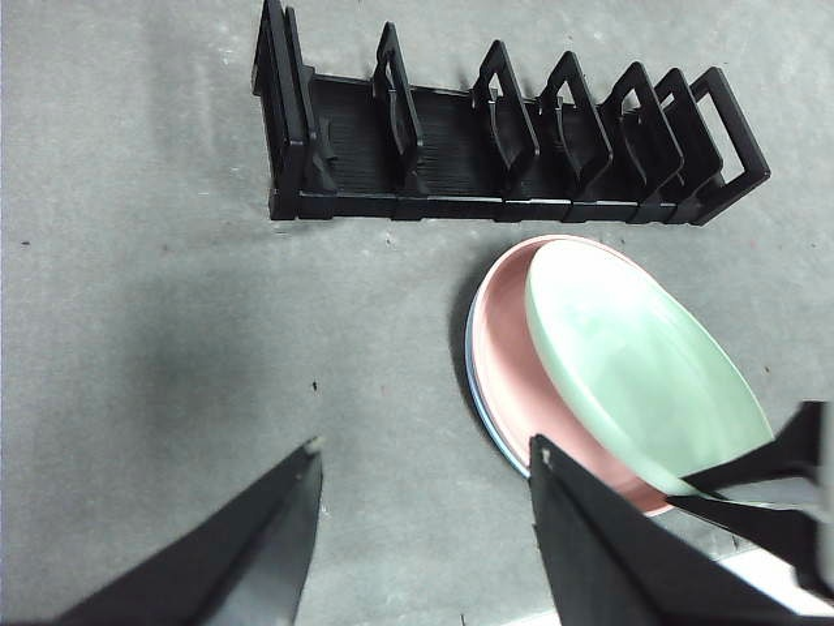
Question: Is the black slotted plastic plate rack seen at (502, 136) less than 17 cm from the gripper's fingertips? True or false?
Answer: false

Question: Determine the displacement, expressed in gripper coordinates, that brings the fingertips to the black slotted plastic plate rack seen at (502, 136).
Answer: 5.8 cm right; 3.9 cm up; 37.6 cm forward

